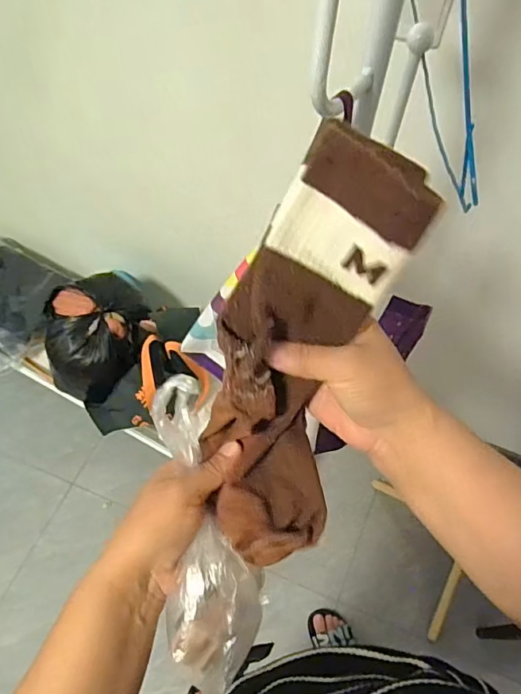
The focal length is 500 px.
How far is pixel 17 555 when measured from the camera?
1347 mm

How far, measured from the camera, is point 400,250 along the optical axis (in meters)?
0.29

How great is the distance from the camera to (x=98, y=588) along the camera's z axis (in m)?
0.30

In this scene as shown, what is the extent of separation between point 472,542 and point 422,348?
87.5cm

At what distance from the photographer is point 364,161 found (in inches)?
11.06

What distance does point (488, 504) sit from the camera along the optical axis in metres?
0.30

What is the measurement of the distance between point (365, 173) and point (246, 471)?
0.20 metres

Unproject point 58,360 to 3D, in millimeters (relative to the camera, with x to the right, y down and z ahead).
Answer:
(-483, 38, 1210)

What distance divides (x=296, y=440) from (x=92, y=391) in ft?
3.31

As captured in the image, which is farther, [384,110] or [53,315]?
[53,315]

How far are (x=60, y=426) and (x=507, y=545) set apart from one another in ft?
4.63

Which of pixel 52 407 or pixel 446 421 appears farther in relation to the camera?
pixel 52 407

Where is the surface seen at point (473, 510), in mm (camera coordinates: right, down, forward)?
(136, 104, 303)

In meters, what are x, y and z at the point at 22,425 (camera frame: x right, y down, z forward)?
(-0.708, 0.240, 1.482)

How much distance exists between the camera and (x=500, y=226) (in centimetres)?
93.3

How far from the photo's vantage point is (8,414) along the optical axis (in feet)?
4.86

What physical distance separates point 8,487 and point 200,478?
134.5cm

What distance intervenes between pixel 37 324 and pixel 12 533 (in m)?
0.60

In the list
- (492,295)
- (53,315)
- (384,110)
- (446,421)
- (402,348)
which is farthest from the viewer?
(53,315)

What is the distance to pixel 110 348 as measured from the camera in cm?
121.3

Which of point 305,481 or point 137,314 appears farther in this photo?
point 137,314

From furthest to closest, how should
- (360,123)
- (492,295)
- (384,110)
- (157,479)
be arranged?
(492,295) → (384,110) → (360,123) → (157,479)

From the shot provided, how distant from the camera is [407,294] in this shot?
3.619ft
